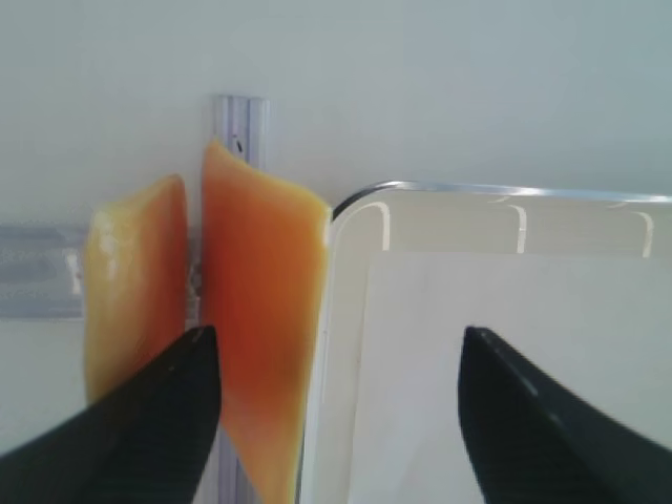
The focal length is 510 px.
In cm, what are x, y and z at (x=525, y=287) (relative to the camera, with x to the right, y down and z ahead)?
(8.0, 2.4, 21.9)

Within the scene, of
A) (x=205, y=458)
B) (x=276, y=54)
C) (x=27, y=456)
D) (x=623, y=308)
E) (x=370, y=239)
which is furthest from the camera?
(x=623, y=308)

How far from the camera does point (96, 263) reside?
0.309 feet

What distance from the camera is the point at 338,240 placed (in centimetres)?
20.2

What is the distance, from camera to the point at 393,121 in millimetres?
193

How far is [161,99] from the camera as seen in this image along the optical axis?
18.0 centimetres

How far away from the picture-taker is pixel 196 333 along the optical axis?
0.365 ft

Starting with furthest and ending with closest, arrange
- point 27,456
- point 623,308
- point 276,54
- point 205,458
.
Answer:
point 623,308
point 276,54
point 205,458
point 27,456

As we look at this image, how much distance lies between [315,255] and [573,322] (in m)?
0.162

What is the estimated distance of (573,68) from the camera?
197mm

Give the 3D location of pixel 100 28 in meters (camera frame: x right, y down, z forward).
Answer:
(-0.079, -0.067, 0.172)

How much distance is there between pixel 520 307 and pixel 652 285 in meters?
0.060

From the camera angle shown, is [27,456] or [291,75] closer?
[27,456]

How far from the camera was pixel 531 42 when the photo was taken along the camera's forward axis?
19.3 cm

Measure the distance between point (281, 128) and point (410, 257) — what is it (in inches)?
2.85

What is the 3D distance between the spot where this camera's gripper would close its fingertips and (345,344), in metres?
0.095

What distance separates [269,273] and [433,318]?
109 mm

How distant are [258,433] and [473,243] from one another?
0.379ft

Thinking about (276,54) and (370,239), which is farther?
(370,239)

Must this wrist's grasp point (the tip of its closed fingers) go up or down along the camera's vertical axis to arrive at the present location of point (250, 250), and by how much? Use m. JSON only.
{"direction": "up", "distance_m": 0.022}

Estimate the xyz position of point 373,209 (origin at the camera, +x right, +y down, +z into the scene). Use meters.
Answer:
(0.014, -0.008, 0.201)

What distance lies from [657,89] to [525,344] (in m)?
0.116

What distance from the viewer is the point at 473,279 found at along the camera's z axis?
0.705 feet

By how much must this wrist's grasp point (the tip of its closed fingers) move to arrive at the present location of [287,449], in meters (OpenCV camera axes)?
(-0.013, 0.026, 0.006)

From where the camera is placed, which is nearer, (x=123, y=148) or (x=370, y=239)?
(x=123, y=148)

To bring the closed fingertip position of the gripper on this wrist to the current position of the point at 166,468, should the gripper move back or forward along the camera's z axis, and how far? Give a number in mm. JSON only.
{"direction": "back", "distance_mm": 34}

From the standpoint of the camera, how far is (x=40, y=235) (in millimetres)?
186
